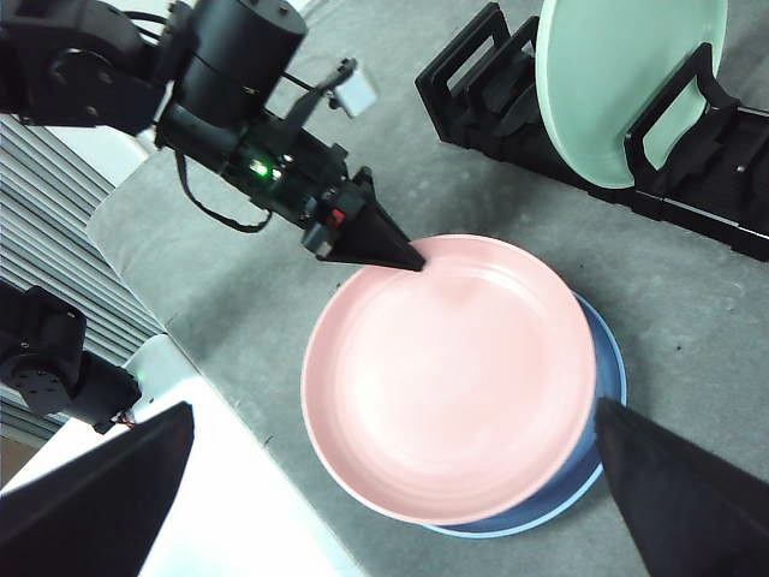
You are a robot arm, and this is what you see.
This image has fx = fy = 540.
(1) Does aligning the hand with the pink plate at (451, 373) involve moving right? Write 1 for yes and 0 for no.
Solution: 1
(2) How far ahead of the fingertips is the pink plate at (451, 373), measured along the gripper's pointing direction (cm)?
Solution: About 23.1cm, forward only.
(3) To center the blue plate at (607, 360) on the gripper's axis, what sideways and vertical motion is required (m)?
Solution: To line the gripper up with the blue plate at (607, 360) in its own frame, it should move 0.144m to the right and 0.107m down.
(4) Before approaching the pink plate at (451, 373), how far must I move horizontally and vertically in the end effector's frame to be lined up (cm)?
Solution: The alignment correction needed for the pink plate at (451, 373) in the gripper's own frame is 4.0cm to the right and 12.4cm down.
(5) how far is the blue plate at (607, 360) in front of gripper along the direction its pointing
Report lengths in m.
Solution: Still 0.221m.
